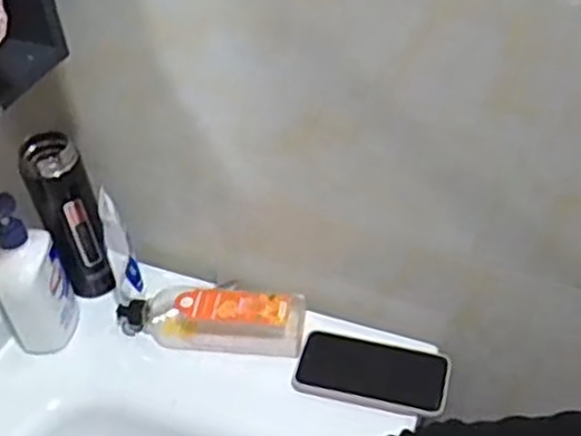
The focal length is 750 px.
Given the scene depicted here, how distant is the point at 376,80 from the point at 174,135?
269mm

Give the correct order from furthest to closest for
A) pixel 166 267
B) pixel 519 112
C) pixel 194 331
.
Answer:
pixel 166 267 → pixel 194 331 → pixel 519 112

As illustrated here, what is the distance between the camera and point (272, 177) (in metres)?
0.82

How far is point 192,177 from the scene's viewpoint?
87.9 centimetres

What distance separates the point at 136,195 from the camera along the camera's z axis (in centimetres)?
92.5

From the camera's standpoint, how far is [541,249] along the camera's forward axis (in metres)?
0.73

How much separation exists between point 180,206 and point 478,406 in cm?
42.7

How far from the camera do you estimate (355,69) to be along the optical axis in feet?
2.22

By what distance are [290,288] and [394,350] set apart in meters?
0.15

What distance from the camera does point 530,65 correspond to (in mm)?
597

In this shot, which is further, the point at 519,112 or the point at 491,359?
the point at 491,359

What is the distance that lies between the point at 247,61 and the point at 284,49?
0.05m

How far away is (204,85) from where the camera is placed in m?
0.77

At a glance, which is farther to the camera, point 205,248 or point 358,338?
point 205,248

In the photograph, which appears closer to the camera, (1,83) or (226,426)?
(1,83)

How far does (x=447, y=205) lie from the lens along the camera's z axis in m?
0.74

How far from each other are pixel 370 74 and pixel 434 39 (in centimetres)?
7.6

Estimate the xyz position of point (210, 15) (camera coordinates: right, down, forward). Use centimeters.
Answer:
(-7.4, -18.8, 69.5)

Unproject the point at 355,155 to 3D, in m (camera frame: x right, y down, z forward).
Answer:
(0.065, -0.063, 0.750)

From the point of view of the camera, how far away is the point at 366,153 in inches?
29.22

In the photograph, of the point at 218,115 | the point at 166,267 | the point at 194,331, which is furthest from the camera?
the point at 166,267

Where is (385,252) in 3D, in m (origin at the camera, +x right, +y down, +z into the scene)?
(0.105, 0.038, 0.828)

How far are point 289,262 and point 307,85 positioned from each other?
25.7 cm
